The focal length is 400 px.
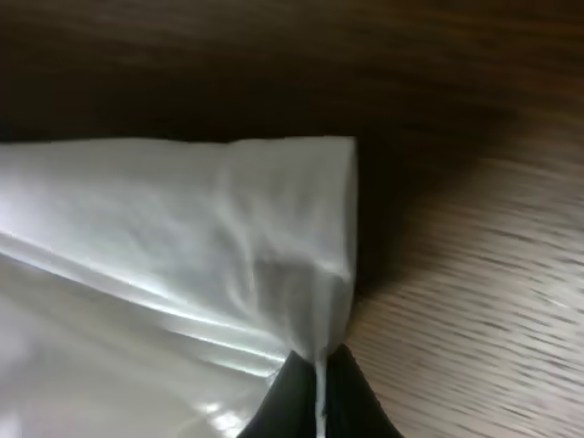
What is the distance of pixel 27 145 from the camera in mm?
115

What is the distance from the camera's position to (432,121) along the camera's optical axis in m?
0.066

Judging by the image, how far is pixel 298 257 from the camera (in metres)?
0.088

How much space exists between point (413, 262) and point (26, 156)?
105mm

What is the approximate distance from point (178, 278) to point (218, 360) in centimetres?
2.9

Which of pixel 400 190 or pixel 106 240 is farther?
pixel 106 240

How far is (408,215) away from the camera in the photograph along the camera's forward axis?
0.078 metres

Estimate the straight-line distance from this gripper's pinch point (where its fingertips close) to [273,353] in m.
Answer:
0.016

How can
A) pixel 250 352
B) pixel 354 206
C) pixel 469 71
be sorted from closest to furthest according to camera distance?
pixel 469 71
pixel 354 206
pixel 250 352

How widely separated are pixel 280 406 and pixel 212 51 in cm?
6.7

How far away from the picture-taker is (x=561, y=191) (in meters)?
0.064

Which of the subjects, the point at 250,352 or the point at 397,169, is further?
the point at 250,352

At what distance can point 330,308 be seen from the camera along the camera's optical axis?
0.296 ft

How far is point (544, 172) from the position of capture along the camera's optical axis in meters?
0.063

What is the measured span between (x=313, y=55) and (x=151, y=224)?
0.189 feet

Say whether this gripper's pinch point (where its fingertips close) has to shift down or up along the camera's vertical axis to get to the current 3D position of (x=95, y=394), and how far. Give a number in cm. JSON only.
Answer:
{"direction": "down", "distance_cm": 3.1}

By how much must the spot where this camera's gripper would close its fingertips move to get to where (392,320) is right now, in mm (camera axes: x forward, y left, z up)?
(1, -18, 9)

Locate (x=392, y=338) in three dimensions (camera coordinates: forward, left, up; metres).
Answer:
(0.099, -0.026, -0.031)

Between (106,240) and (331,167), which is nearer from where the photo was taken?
(331,167)

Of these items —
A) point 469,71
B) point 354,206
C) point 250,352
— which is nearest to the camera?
point 469,71

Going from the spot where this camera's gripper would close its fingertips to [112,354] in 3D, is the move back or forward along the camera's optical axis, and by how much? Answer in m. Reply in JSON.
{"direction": "forward", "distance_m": 0.041}

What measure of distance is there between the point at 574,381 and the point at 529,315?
0.020 meters

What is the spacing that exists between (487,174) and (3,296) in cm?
16.3

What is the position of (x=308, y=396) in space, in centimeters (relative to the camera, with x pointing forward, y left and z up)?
(6.7, -0.3, -3.0)

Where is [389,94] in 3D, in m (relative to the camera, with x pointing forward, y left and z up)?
(0.067, -0.017, 0.022)

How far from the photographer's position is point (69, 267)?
0.124m

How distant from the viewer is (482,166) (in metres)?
0.067
